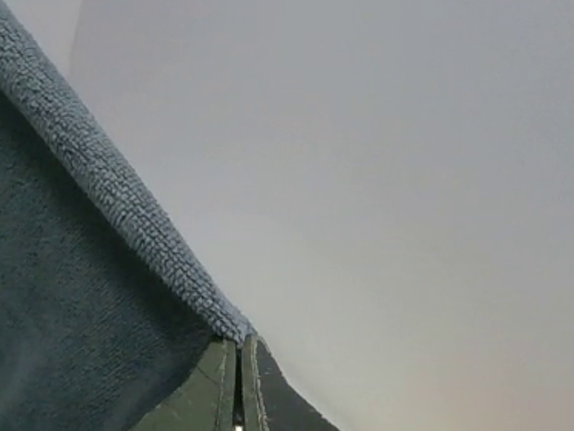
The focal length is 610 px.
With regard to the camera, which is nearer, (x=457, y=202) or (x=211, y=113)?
(x=457, y=202)

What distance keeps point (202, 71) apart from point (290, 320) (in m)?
0.385

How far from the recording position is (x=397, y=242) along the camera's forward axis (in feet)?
2.531

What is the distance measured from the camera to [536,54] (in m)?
0.627

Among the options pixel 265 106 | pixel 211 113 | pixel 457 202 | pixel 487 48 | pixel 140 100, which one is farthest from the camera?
pixel 140 100

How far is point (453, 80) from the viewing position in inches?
26.75

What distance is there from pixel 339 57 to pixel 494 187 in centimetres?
23.6

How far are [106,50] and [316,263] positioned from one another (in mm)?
483

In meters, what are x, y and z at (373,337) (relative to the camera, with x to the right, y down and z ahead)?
(0.118, 0.169, 0.832)

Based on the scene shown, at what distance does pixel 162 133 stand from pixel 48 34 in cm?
24.9

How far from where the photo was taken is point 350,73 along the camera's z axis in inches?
29.36

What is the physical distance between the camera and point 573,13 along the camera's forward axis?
0.601 m

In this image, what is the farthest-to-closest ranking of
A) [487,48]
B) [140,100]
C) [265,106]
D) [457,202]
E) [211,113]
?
[140,100] → [211,113] → [265,106] → [457,202] → [487,48]

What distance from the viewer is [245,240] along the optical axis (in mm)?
916

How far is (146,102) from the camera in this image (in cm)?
95.5

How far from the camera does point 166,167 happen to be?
0.969 m

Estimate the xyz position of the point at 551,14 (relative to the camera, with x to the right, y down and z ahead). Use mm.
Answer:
(251, -189, 611)

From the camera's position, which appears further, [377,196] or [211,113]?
[211,113]

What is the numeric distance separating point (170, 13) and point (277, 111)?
0.737 feet

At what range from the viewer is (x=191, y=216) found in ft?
3.181

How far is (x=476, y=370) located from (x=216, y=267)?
0.424 metres

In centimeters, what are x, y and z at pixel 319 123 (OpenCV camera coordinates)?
(4.0, -11.5, 78.9)

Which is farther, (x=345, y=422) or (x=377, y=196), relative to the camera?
(x=345, y=422)
